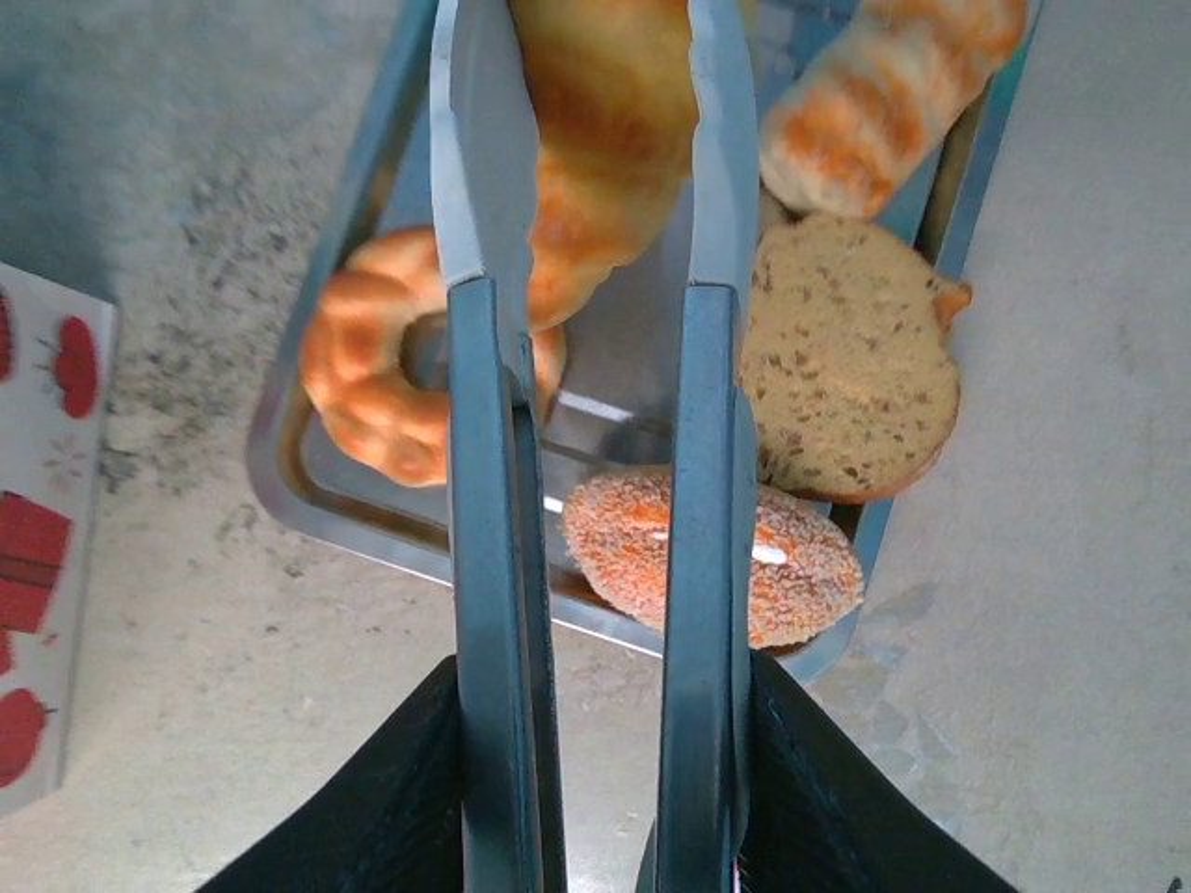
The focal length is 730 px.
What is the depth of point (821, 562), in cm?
25.0
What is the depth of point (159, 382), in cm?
31.7
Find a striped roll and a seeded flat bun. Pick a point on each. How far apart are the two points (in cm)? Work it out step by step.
Striped roll: at (896, 93), depth ~ 26.6 cm
Seeded flat bun: at (849, 354), depth ~ 27.9 cm
Difference across the image ~ 9.6 cm
Depth difference = 27.9 - 26.6 = 1.3 cm
Total distance = sqrt(difference across the image**2 + depth difference**2) = sqrt(9.6**2 + 1.3**2) = 9.7 cm
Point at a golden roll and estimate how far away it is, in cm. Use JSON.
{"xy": [596, 112], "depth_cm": 14.3}
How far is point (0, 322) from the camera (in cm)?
26.4
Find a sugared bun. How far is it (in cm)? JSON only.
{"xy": [804, 573], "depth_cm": 24.8}
